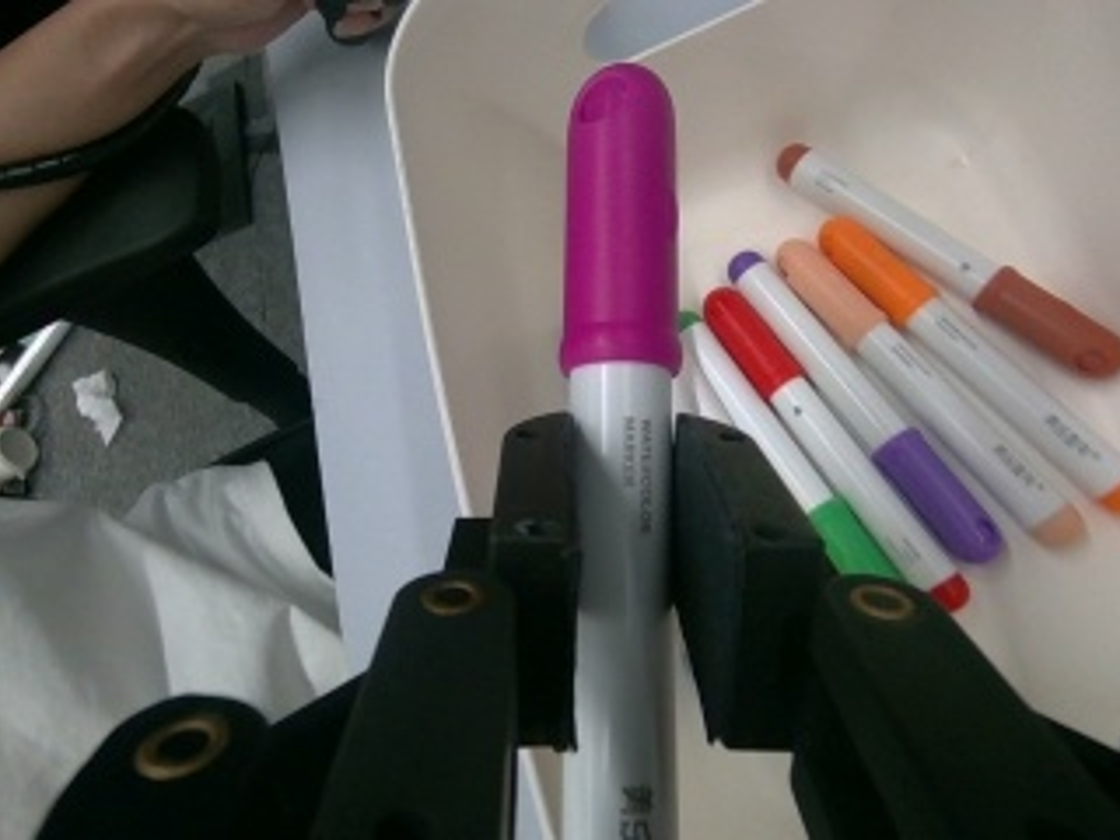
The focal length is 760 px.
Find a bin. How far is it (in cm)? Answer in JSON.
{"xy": [1069, 127], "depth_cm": 24.4}
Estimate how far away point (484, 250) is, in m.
0.209
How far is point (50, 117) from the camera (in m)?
0.347
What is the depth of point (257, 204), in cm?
129.0
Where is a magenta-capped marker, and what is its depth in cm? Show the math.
Pixel: (621, 306)
Edge pixels: (568, 218), (677, 218)
Apparent size = 677 - 568 = 109 px
True size ≈ 1.7 cm
Distance = focal length × true size / apparent size = 760 × 1.7 / 109 = 11.9 cm
